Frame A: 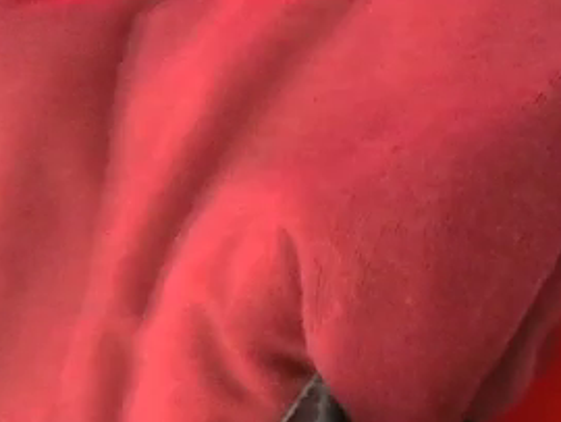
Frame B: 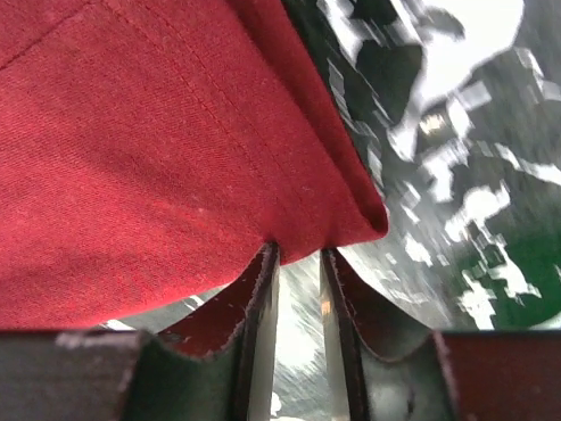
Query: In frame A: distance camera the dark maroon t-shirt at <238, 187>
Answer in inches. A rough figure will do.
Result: Its depth is about 6 inches.
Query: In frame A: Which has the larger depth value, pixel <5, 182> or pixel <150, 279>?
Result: Farther: pixel <5, 182>
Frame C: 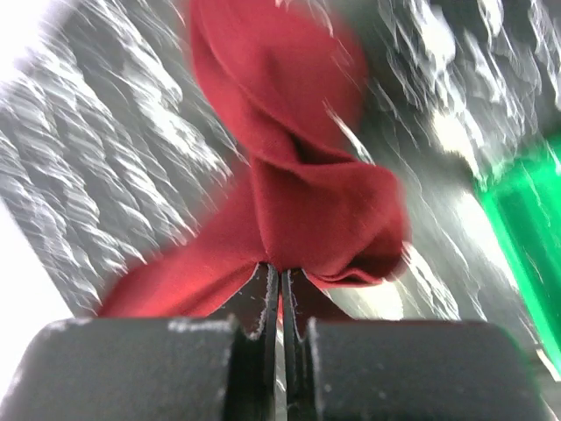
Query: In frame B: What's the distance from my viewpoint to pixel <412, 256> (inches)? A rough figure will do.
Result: I'd say 6 inches.
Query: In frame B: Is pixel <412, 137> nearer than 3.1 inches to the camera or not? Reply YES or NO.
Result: NO
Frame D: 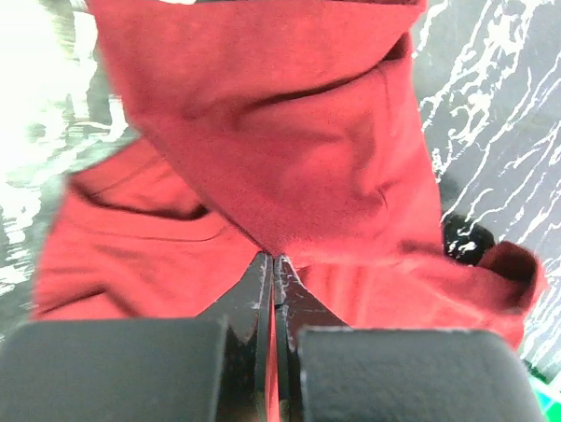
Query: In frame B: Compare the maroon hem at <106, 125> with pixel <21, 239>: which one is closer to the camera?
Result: The nearer one is the maroon hem at <106, 125>.
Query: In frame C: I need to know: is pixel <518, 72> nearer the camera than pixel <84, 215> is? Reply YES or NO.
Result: YES
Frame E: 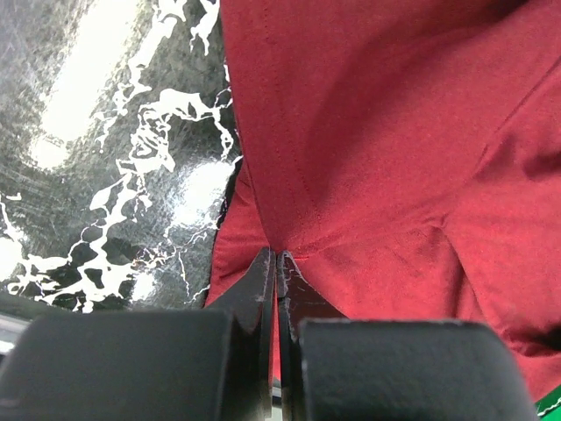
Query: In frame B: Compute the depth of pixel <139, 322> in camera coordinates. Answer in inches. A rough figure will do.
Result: Looks like 7 inches.
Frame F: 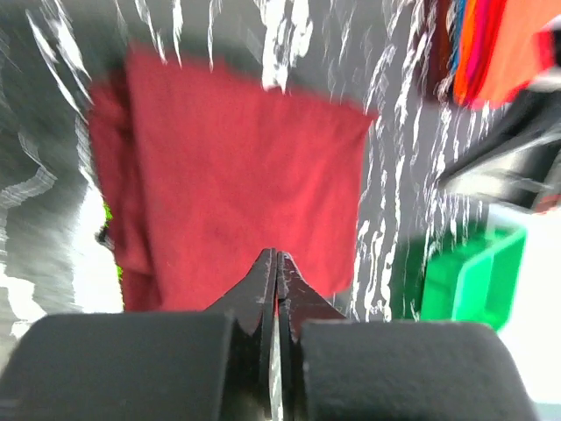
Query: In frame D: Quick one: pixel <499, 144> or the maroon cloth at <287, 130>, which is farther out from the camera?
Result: Pixel <499, 144>, by depth.
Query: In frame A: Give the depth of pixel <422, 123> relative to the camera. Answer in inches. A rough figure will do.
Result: Somewhere near 5 inches.
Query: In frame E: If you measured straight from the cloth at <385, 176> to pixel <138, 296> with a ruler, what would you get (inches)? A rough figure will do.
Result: 7 inches or so.
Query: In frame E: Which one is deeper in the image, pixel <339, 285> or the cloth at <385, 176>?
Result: Pixel <339, 285> is further.
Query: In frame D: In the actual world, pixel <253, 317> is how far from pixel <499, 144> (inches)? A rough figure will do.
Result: Estimated: 13 inches.
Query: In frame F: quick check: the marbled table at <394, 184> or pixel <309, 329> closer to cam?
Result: Pixel <309, 329>, by the look of it.
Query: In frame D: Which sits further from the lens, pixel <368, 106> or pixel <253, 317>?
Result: The more distant is pixel <368, 106>.
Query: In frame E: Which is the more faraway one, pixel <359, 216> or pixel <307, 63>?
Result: Pixel <359, 216>, by depth.
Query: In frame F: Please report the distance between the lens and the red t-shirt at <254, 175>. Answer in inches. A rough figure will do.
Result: Estimated at 11 inches.
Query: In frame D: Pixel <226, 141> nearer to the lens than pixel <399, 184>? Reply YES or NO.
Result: YES
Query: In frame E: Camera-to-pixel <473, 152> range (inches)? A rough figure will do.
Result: It's about 8 inches away.
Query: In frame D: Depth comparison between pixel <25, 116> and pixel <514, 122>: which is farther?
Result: Pixel <514, 122> is more distant.
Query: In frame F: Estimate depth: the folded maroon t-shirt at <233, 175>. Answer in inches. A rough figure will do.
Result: I'd estimate 11 inches.
